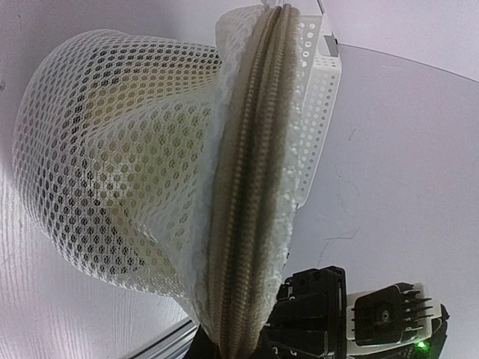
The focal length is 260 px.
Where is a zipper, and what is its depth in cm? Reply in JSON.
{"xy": [251, 149], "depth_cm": 6.8}
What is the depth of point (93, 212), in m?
0.11
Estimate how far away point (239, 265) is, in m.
0.07
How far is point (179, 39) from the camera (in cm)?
20.8
